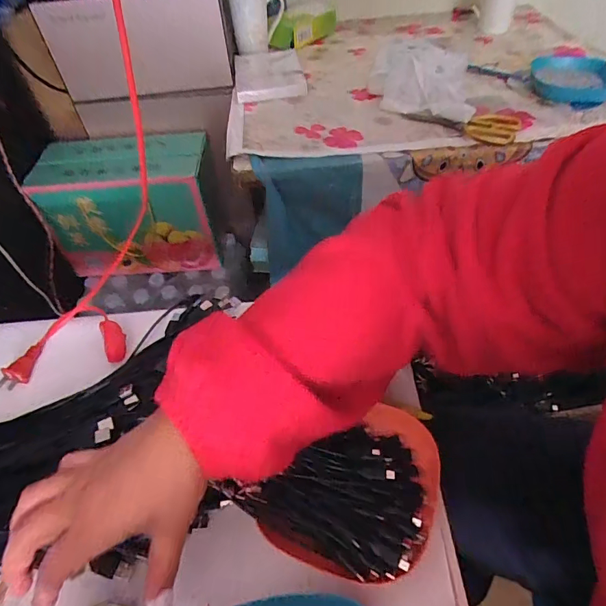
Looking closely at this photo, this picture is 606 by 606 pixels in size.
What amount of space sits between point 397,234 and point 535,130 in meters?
0.533

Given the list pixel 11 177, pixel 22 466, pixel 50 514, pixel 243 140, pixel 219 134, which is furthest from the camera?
pixel 219 134

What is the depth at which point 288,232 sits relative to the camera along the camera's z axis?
0.756m

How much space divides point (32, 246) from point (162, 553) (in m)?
0.741

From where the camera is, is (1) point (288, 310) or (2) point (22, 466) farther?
(2) point (22, 466)

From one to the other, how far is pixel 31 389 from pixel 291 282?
0.325 m

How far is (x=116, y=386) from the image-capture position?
17.03 inches

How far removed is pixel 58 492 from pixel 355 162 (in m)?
0.563

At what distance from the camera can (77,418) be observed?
411 mm

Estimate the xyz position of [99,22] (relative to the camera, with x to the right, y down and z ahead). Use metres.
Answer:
(-0.339, -0.467, 0.724)

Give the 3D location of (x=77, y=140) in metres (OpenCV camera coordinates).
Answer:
(-0.473, -0.340, 0.911)

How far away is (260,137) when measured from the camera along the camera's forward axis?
0.699 meters

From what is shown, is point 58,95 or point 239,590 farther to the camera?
point 58,95

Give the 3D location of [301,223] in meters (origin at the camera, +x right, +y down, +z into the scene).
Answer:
(-0.003, -0.135, 0.736)

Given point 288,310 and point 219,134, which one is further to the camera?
point 219,134

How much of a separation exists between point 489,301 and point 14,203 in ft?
2.739

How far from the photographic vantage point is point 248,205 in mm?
963

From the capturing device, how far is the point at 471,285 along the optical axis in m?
0.283

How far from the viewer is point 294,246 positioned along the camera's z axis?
78.3cm

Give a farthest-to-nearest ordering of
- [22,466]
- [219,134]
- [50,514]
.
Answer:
[219,134]
[22,466]
[50,514]

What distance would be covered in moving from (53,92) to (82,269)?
0.350 metres

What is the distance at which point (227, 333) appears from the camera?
294 mm

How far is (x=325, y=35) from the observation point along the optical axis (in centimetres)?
97.8
